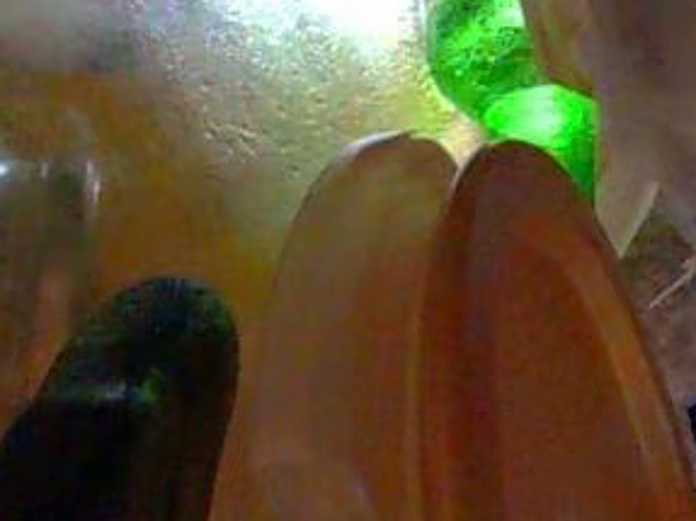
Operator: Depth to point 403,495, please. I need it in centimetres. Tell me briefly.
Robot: 9.7 centimeters, roughly.
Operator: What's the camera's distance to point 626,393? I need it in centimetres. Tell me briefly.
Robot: The camera is 19.5 centimeters from point 626,393.
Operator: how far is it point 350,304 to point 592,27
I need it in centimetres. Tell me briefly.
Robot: Somewhere around 14.4 centimeters.
